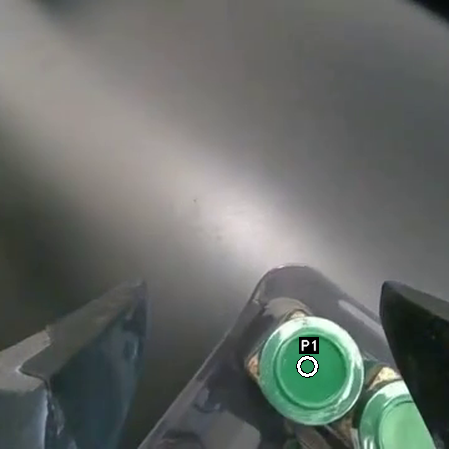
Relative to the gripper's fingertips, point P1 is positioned 22 millimeters right, 60 millimeters down and 44 millimeters forward.
